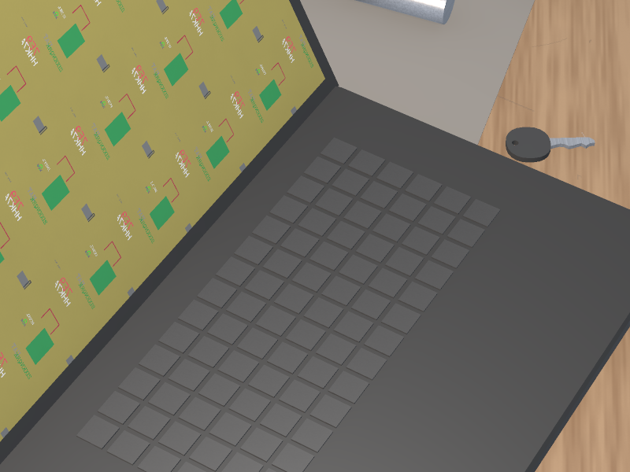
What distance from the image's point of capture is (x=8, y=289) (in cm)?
104.8

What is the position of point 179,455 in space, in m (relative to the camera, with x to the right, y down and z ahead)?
(-0.069, 0.113, 1.054)

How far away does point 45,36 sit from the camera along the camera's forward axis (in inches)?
41.94

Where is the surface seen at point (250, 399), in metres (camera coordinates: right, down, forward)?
(-0.034, 0.086, 1.079)

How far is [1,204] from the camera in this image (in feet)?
3.424

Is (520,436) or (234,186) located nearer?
(520,436)

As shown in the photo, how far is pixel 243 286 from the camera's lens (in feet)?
3.724

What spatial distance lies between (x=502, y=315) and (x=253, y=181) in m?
0.171

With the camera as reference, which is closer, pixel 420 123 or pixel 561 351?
pixel 561 351

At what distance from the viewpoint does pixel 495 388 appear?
3.579ft

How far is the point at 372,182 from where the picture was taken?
3.918 ft

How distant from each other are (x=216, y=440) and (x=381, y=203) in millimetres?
194

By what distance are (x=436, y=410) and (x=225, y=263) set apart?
0.500 ft

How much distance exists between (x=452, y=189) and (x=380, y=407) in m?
0.168

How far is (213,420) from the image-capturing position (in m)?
1.070

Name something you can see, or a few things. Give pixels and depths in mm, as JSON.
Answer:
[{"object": "laptop", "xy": [273, 259], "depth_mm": 1148}]

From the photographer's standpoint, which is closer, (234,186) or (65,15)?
(65,15)

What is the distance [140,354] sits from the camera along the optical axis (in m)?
1.099
